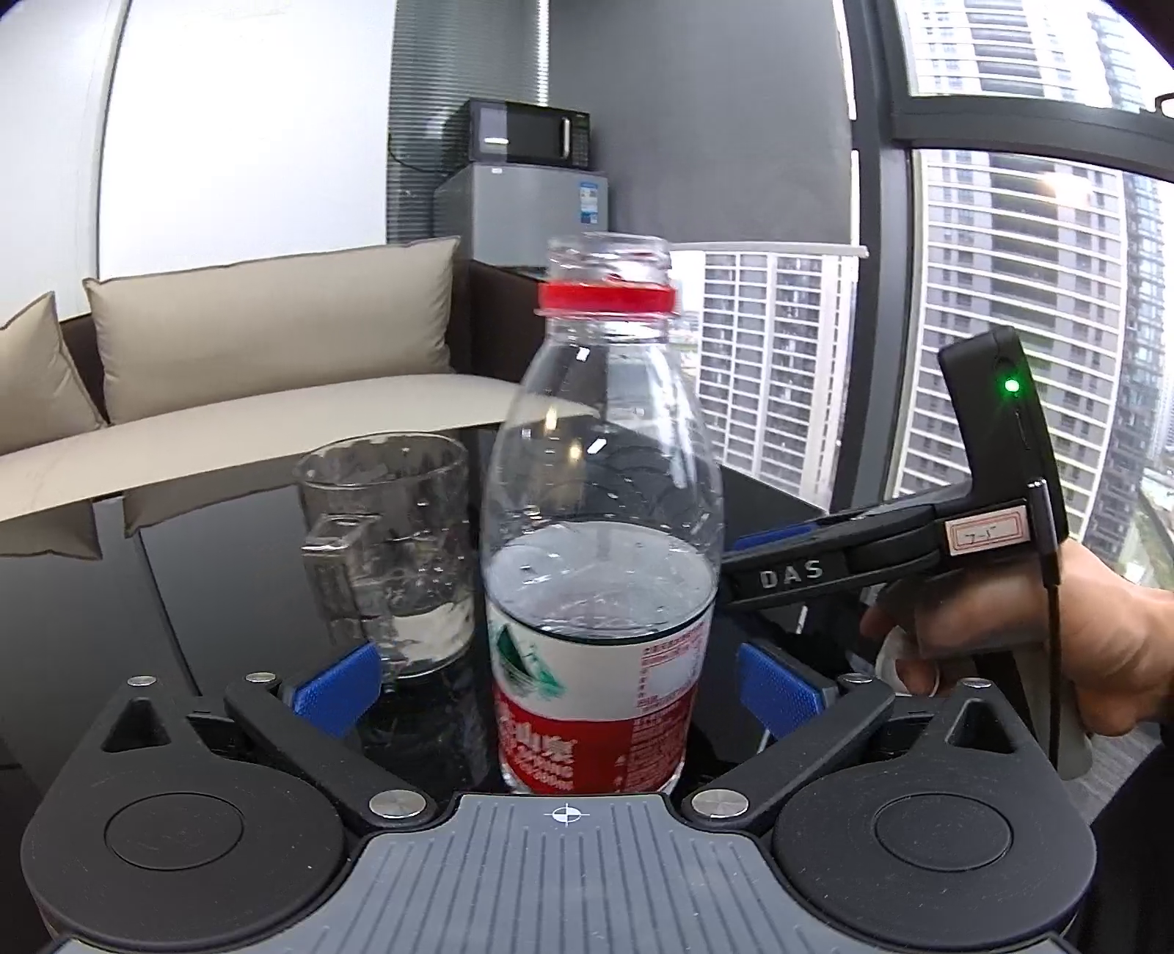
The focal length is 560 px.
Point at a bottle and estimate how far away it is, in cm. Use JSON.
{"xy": [601, 534], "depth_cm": 13.5}
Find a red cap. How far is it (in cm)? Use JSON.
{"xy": [556, 296], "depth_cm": 12.9}
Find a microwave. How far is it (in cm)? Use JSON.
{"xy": [486, 130], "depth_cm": 160.2}
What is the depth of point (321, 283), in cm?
123.5
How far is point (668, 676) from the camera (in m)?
0.149
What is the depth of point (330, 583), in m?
0.205
